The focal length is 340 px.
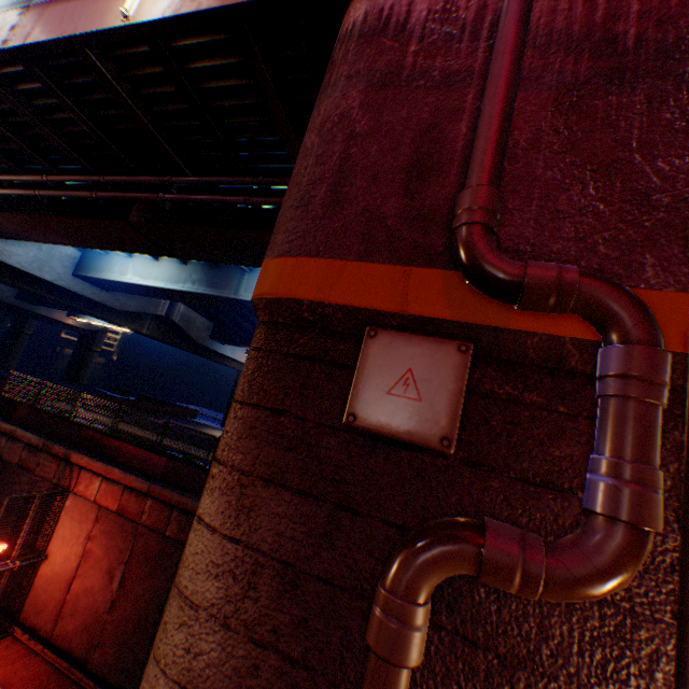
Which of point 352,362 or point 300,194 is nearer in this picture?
point 352,362

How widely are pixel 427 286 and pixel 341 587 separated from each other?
1768 millimetres

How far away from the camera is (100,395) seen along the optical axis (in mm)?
28359

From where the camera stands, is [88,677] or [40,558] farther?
[40,558]

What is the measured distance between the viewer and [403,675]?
56.0 inches

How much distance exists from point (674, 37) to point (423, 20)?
1.70m

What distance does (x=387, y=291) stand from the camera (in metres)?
2.20

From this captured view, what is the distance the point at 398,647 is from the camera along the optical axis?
1.43m

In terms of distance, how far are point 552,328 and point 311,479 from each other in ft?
5.28

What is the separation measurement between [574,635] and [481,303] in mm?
1629

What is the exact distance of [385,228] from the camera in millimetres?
2332

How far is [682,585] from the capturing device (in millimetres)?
1307

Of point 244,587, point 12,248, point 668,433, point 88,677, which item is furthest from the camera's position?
point 12,248

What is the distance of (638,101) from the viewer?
208 cm

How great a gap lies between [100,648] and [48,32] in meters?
17.0

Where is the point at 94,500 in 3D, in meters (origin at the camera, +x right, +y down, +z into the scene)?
(-9.59, 5.96, 13.20)

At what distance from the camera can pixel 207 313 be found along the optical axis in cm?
2755

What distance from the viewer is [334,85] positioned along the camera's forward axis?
9.58ft

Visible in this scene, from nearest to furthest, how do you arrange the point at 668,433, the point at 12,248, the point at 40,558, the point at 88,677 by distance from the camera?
1. the point at 668,433
2. the point at 88,677
3. the point at 40,558
4. the point at 12,248

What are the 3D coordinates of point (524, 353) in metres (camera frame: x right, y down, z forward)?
(1.00, 0.05, 1.91)

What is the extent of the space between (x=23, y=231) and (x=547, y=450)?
18.1m

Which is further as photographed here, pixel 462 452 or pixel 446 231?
pixel 446 231

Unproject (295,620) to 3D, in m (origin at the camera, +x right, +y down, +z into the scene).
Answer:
(-0.27, 1.50, 1.87)
